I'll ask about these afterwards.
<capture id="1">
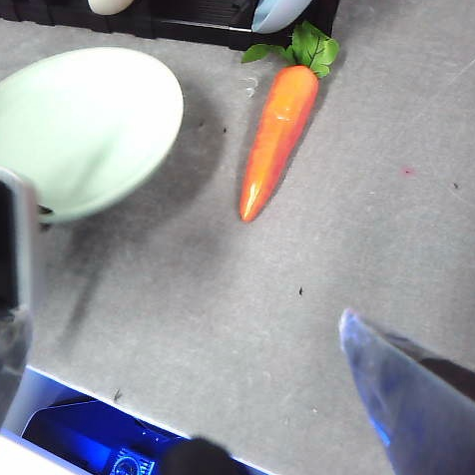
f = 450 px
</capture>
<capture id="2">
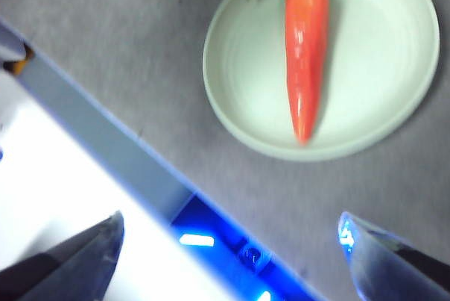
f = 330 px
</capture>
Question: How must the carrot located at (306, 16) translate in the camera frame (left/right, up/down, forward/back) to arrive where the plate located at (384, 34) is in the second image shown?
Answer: 69 mm right, then 12 mm down, then 11 mm forward.

